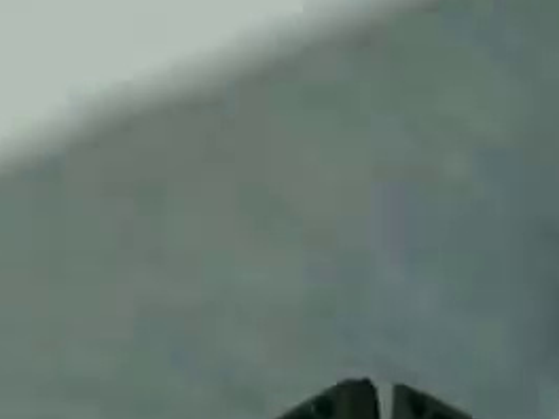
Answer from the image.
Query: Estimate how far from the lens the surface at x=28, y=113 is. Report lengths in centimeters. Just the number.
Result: 42.5
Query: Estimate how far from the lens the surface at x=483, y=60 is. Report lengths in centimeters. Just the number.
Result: 37.0
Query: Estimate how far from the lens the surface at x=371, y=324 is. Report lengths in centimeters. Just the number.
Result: 33.1
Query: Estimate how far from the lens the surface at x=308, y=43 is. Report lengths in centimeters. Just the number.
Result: 41.0
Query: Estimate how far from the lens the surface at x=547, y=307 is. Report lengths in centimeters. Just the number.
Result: 30.8
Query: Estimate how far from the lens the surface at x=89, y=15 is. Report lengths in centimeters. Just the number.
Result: 39.3
